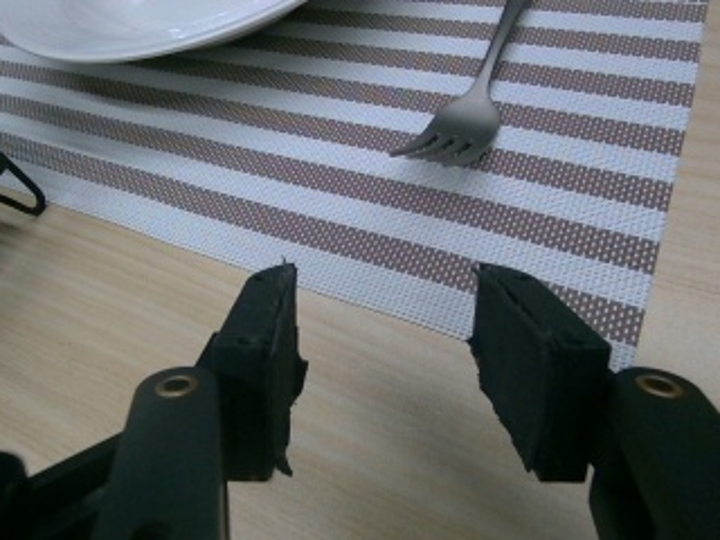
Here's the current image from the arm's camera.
* **point 212,160 distance from viewpoint:** 0.192 meters
* **nearer of point 707,122 and point 574,493:** Point 574,493
* **point 172,352 depth from viewpoint:** 0.151 meters
* **point 52,154 distance from viewpoint:** 0.212 meters
* **point 167,120 observed depth:** 0.210 meters
* **direct distance point 52,154–point 707,122:** 0.255 meters
* **point 172,352 to point 478,424 straight line:** 0.094 meters
